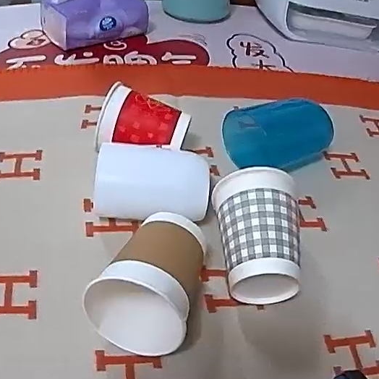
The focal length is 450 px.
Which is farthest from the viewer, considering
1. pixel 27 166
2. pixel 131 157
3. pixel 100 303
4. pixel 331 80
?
pixel 331 80

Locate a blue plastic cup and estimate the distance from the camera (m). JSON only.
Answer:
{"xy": [277, 132], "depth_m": 0.415}

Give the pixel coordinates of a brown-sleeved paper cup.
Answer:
(143,290)

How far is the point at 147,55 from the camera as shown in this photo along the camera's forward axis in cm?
61.0

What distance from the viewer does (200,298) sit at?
0.337m

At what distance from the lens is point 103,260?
35.1 centimetres

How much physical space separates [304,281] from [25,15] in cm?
63.1

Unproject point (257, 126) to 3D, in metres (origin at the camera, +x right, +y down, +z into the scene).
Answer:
(0.063, -0.059, 0.407)

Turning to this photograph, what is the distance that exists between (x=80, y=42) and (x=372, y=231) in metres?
0.456

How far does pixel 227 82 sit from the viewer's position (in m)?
0.574

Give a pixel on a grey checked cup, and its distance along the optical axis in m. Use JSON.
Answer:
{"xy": [259, 232], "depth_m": 0.316}

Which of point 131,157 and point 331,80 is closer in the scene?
point 131,157

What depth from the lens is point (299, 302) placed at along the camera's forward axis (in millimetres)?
345

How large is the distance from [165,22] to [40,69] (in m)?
0.247

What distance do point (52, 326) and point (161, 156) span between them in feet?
0.530

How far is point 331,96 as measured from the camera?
590mm

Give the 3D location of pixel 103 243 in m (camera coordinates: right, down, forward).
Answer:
(-0.071, 0.044, 0.364)

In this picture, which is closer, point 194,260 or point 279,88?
point 194,260

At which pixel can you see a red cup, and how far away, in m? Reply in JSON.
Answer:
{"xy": [146, 118], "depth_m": 0.402}

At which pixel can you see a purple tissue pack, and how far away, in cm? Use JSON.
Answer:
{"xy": [93, 15], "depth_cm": 59.2}

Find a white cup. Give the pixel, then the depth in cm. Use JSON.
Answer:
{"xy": [150, 191], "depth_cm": 35.4}

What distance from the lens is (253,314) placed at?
0.332m

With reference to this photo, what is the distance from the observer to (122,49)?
61.8 cm
